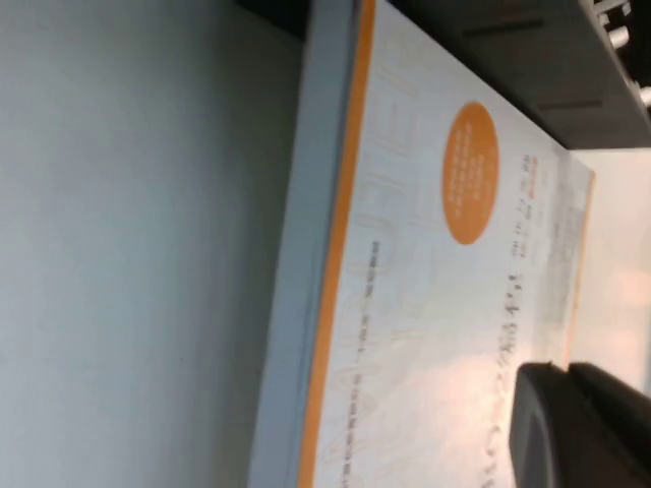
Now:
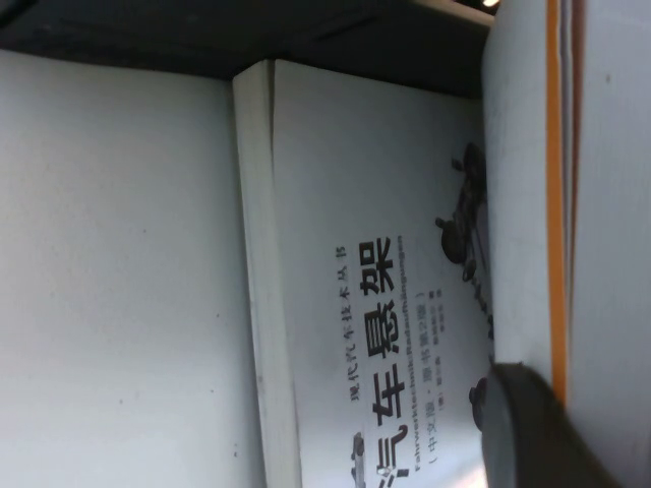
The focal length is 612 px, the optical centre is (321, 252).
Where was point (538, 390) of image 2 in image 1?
on the gripper
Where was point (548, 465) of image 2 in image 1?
on the gripper
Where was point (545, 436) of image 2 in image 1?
on the gripper
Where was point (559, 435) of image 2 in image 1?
on the gripper
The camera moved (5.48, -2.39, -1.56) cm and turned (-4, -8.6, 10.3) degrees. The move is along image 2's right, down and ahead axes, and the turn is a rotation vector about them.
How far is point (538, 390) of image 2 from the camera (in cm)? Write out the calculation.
Match in image 1: it moves with the camera, so can't triangulate
Depth by eye ≈ 9.8 cm
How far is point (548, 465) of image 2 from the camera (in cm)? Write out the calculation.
Match in image 1: it moves with the camera, so can't triangulate
Depth by eye ≈ 7.8 cm
